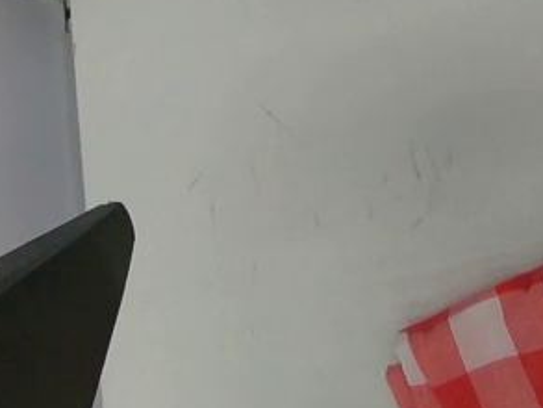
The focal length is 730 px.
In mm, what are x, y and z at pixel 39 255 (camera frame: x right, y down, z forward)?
(-35, 8, 117)

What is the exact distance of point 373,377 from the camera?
16.46 inches

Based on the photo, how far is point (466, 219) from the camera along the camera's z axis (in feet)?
1.26

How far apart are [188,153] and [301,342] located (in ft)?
0.48

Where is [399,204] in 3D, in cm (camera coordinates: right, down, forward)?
(7.2, 0.0, 40.7)

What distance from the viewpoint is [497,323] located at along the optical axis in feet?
1.20

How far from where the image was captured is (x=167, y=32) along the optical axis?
50.9cm

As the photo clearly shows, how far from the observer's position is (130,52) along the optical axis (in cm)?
52.9

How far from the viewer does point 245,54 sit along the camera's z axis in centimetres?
46.9

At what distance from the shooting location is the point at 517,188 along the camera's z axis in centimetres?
36.8

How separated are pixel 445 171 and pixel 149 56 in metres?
0.24

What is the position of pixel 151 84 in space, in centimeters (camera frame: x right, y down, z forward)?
(-8.4, -8.5, 51.8)

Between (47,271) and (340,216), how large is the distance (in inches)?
12.71

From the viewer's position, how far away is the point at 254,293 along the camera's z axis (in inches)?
18.32

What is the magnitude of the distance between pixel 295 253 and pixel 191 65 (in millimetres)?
149

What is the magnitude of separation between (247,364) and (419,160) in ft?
0.56

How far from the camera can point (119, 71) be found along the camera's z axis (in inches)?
21.07

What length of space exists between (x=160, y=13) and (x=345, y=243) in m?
0.22
